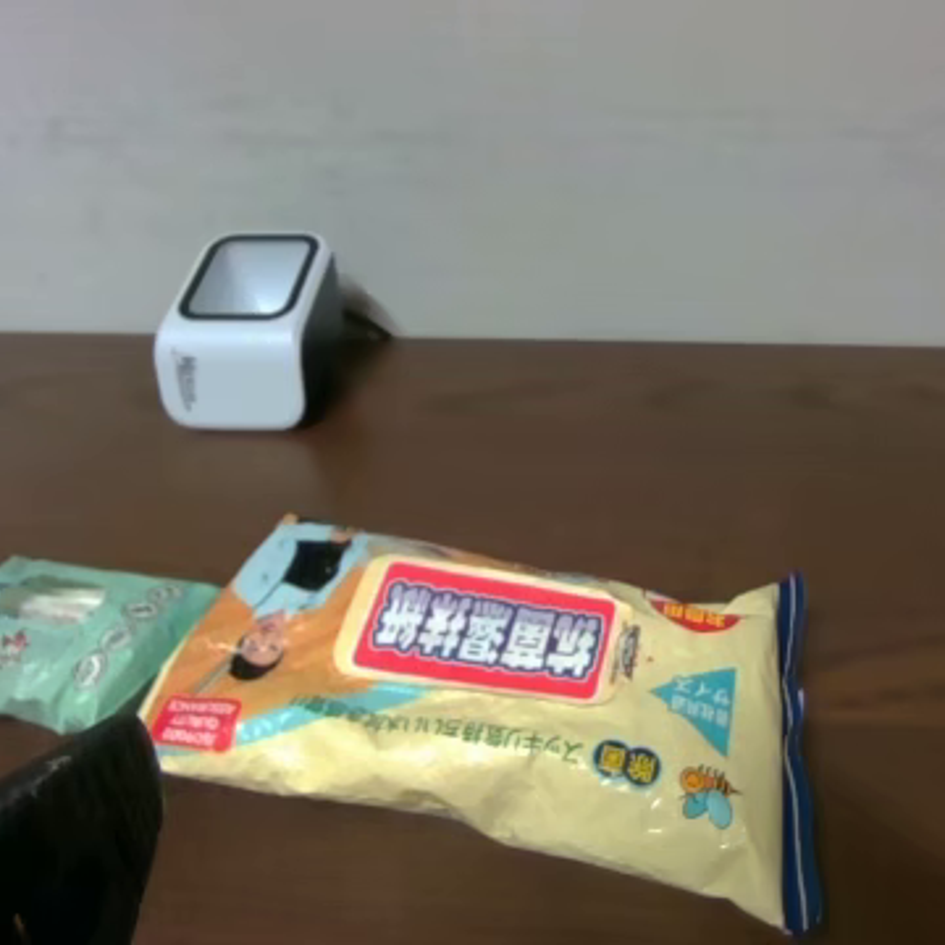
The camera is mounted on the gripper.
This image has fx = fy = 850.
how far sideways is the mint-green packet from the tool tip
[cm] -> 19.1 cm to the left
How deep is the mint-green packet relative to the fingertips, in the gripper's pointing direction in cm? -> 17.8 cm
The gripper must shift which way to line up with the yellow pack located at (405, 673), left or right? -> Left
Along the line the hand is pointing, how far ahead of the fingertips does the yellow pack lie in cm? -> 14.8 cm
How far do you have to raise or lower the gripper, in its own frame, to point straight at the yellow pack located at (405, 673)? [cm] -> 10.1 cm down
